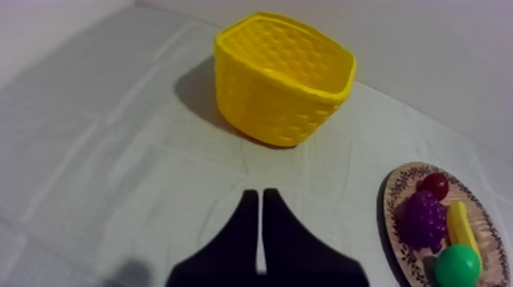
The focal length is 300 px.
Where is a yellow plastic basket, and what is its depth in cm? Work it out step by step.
Position in the image: (275, 100)
Edge pixels: (215, 55), (339, 105)
Span in the image = √((339 - 215)² + (105 - 55)²) = 134 px
Actual span ≈ 16.9 cm
Depth = focal length · actual span / span in the image = 300 · 16.9 / 134 = 37.8 cm
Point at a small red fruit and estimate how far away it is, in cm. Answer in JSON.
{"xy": [435, 182], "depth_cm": 41.8}
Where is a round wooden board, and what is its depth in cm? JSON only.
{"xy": [415, 261], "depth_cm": 33.6}
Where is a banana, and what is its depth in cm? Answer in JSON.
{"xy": [458, 225], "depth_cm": 38.1}
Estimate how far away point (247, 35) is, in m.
0.471
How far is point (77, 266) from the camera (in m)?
0.224
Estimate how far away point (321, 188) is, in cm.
39.7
